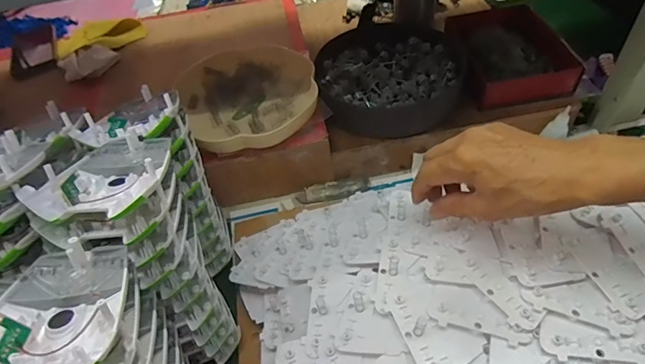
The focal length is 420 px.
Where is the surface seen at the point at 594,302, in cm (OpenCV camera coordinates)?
(22.6, 10.0, 35.1)

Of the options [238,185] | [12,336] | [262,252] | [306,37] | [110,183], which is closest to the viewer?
[12,336]

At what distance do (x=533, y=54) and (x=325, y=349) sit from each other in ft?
1.679

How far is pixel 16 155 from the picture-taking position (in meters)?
0.371

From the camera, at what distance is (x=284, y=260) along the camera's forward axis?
0.478 metres

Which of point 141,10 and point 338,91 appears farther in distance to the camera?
point 141,10

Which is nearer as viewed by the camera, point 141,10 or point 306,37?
point 306,37

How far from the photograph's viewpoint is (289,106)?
58.0 cm

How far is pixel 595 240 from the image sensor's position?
383 millimetres

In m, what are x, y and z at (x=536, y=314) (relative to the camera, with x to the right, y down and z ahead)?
(0.179, 0.111, 0.352)

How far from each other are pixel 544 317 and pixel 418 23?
488 mm

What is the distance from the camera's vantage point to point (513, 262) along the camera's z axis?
0.382 metres

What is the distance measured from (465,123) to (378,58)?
170 mm

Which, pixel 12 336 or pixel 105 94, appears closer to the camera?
pixel 12 336

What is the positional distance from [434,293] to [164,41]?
63.2 cm

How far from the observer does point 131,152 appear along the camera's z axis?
38.1 centimetres

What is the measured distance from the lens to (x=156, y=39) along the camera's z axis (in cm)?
74.9

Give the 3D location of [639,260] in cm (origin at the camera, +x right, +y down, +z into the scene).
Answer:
(27.6, 6.8, 36.7)

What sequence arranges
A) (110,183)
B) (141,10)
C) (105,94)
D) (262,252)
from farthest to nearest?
(141,10) → (105,94) → (262,252) → (110,183)

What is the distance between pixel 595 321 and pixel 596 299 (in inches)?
0.78

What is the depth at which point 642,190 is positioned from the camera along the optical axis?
0.288 metres

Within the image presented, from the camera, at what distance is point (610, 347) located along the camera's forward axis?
33.3 centimetres

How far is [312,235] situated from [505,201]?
0.743 feet
